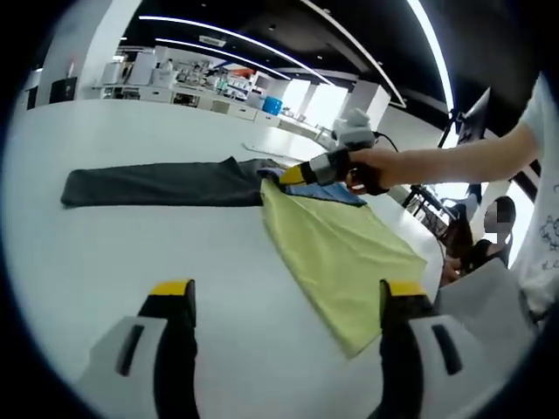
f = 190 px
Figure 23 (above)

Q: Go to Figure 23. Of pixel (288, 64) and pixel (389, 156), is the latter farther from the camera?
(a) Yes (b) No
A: (b) No
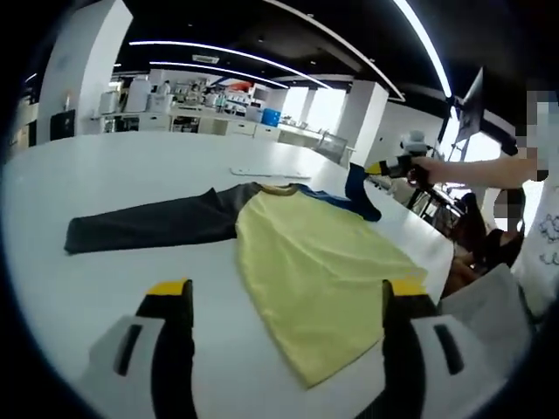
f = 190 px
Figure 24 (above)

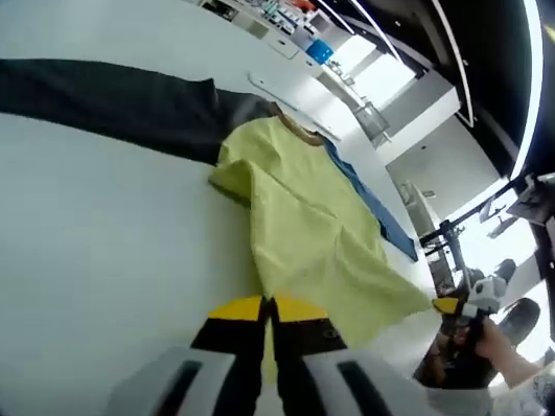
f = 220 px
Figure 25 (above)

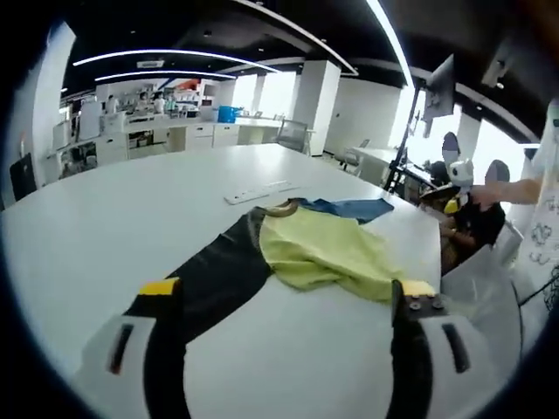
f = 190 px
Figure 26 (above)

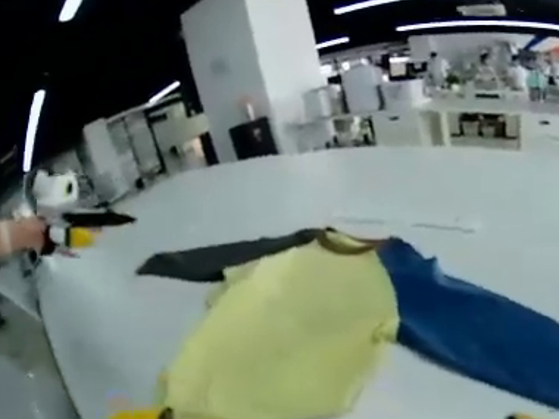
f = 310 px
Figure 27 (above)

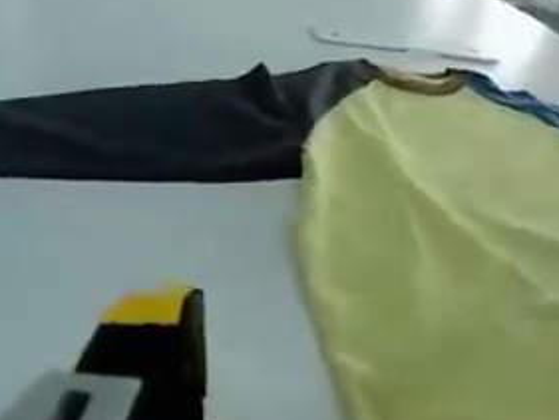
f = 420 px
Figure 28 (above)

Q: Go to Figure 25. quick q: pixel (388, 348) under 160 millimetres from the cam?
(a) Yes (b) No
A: (b) No
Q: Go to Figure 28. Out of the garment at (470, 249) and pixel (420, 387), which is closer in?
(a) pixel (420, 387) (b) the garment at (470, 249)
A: (a) pixel (420, 387)
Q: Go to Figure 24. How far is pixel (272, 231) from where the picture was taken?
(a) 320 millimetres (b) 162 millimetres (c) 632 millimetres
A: (a) 320 millimetres
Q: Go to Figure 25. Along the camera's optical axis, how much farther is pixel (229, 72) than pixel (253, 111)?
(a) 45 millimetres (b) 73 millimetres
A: (a) 45 millimetres
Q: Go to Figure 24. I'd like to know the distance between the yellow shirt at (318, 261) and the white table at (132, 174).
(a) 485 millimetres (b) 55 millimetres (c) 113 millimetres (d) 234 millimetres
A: (a) 485 millimetres
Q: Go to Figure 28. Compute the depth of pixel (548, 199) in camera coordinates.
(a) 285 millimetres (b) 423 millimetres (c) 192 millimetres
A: (a) 285 millimetres
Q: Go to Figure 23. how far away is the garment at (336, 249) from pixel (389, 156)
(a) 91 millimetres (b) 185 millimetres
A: (b) 185 millimetres
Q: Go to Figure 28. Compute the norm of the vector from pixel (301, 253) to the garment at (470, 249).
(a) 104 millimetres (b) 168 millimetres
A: (a) 104 millimetres
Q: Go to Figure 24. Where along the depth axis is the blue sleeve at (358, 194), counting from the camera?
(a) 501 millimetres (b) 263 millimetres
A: (a) 501 millimetres
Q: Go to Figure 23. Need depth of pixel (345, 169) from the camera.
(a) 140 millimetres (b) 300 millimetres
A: (b) 300 millimetres
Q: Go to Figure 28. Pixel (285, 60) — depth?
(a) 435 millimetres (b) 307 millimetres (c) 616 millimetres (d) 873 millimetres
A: (a) 435 millimetres
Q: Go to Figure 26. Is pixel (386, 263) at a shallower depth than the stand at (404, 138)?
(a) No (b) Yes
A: (b) Yes
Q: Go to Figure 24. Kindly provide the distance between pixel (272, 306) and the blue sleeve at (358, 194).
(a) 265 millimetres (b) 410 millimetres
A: (b) 410 millimetres
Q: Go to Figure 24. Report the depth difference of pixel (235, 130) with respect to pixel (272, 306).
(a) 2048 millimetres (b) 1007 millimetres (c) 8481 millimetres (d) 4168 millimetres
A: (a) 2048 millimetres
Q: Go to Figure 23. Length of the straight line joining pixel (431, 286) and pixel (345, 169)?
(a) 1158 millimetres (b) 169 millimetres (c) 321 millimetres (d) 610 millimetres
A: (c) 321 millimetres
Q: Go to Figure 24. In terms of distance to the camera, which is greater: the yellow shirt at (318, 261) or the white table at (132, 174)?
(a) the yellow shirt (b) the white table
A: (b) the white table
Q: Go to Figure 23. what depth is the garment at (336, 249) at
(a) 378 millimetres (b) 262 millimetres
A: (b) 262 millimetres
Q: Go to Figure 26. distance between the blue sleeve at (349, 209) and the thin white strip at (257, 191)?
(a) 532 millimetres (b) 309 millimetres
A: (b) 309 millimetres
